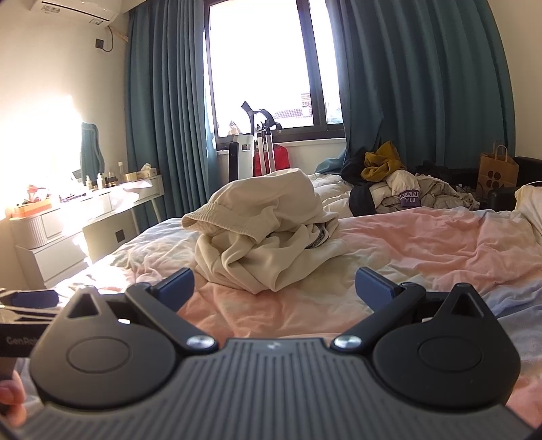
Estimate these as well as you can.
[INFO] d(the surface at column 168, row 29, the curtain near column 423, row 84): 2.02 m
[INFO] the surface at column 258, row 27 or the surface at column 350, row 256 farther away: the surface at column 258, row 27
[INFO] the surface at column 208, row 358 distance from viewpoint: 0.05 m
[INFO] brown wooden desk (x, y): can't see any brown wooden desk
